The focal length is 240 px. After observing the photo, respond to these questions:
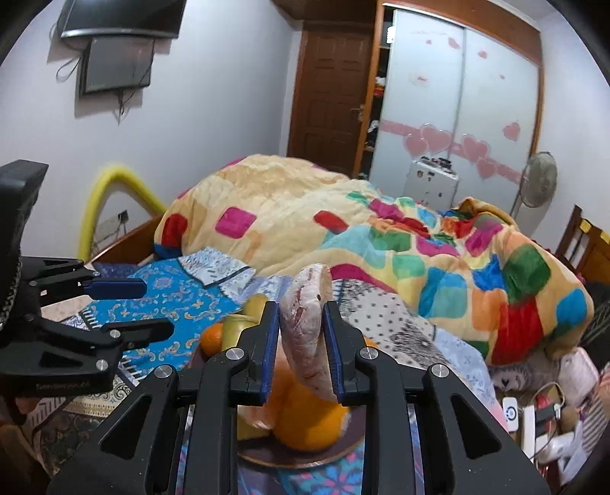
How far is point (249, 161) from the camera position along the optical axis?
73.1 centimetres

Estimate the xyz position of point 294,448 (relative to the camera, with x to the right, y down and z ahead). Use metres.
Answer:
(-0.002, 0.147, 0.132)

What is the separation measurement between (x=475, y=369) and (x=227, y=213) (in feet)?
2.159

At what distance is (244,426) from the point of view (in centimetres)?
13.1

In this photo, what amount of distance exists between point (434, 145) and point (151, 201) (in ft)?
6.627

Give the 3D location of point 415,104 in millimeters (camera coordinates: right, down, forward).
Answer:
(913, -1154, 1403)

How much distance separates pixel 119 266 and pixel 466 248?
1.035 metres

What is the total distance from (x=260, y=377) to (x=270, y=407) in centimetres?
9.8

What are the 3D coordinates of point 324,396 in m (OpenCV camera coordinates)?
(0.016, 0.087, 0.123)

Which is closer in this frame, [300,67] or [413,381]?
[413,381]

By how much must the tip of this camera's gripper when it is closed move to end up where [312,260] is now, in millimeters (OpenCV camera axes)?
(24, -22, 304)

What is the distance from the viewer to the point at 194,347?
0.228 m

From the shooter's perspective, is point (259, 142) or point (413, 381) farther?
point (259, 142)

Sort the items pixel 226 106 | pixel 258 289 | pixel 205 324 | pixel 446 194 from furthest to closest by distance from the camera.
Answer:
1. pixel 226 106
2. pixel 446 194
3. pixel 258 289
4. pixel 205 324

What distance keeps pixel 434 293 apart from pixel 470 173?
1654mm

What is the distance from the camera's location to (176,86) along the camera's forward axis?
1.013 metres

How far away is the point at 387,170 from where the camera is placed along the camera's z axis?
1743 mm

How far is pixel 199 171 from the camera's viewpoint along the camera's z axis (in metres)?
1.526

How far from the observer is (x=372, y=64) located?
1.345 m

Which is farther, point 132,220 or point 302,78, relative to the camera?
point 302,78

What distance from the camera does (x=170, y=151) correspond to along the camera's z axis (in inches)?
47.38

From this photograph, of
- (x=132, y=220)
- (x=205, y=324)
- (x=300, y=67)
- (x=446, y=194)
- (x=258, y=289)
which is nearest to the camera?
(x=205, y=324)

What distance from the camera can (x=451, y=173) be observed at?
4.196ft

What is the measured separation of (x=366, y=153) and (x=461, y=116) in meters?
0.901

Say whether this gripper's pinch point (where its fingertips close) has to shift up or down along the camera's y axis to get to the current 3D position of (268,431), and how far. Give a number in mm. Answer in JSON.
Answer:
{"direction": "down", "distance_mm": 96}

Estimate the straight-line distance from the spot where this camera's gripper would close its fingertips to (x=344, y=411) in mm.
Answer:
83

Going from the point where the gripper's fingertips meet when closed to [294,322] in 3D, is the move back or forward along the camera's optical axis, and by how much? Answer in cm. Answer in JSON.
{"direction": "back", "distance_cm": 2.1}
